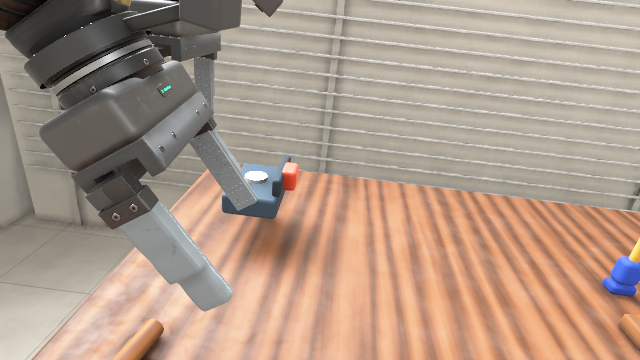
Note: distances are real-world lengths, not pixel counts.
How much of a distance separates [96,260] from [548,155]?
6.908ft

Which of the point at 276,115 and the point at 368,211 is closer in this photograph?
the point at 368,211

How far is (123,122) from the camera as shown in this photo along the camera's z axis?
17.9 centimetres

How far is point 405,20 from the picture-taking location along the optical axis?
4.757 ft

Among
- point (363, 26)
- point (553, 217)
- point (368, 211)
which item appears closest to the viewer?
point (368, 211)

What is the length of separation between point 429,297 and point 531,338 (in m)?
0.157

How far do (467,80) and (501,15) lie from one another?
261 mm

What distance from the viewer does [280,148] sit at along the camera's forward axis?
170.8 centimetres

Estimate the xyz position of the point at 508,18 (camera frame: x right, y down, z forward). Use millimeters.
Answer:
(733, -628, 1421)

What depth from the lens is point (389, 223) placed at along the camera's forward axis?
0.832 metres

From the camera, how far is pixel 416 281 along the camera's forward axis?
2.146 feet

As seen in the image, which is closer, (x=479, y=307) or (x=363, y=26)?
(x=479, y=307)

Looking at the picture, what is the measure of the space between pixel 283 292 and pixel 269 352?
116 millimetres

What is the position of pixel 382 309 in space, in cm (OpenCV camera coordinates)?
(9.9, 20.6, 58.2)

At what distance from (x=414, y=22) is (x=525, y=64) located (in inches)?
19.15

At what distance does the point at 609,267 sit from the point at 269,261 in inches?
27.62

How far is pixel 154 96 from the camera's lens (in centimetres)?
21.1

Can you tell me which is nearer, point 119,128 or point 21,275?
point 119,128

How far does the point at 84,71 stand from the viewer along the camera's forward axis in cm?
19.2

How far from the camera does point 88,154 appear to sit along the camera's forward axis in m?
0.185

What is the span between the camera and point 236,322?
528 millimetres

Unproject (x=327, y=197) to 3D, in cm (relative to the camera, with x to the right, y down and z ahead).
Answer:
(1.9, 4.4, 91.7)

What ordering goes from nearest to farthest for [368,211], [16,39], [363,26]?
1. [16,39]
2. [368,211]
3. [363,26]
